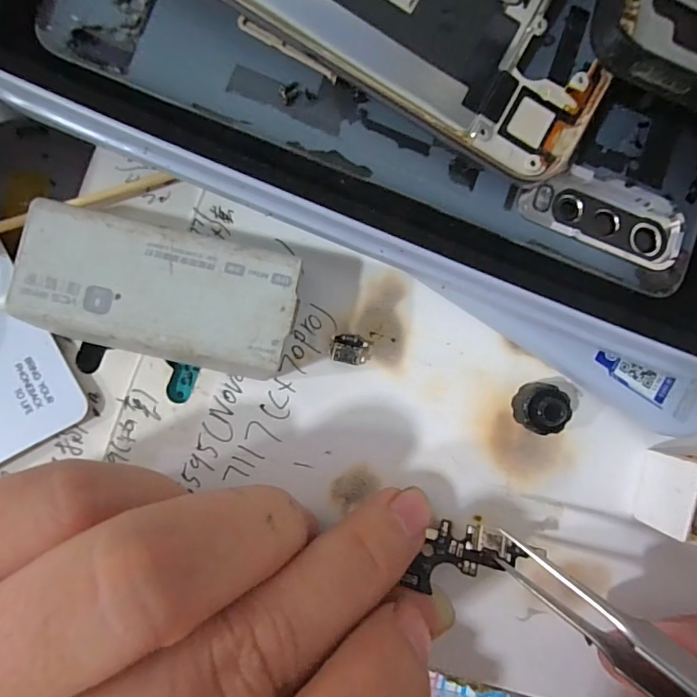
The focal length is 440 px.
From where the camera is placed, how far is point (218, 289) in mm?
97

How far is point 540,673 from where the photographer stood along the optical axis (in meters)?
0.122

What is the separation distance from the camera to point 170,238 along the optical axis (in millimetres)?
97

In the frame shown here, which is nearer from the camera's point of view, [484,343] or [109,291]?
[109,291]

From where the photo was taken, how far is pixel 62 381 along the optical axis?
0.107 m

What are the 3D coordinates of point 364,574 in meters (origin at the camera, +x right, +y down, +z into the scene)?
(0.003, 0.045, 0.088)

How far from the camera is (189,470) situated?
11.2 cm

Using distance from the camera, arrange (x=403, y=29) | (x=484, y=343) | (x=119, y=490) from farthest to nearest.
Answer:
(x=484, y=343)
(x=403, y=29)
(x=119, y=490)

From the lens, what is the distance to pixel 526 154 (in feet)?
0.339

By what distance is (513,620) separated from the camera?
0.123m

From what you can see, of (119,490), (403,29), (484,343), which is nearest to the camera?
(119,490)

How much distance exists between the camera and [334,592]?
0.081m

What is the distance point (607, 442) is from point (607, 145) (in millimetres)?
80

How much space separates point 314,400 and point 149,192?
0.069 m

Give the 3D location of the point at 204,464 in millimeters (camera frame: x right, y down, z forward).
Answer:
(-37, 30, 113)

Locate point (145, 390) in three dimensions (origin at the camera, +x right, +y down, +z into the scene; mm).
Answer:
(-51, 11, 111)

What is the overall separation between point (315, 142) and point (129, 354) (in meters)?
0.069

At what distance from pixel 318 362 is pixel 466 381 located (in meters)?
0.041

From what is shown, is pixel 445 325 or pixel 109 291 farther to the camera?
pixel 445 325

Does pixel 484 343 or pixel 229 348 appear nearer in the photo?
pixel 229 348

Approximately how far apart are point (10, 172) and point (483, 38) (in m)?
0.122

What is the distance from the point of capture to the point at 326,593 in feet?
0.263

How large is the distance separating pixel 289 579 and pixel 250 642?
1.1 centimetres
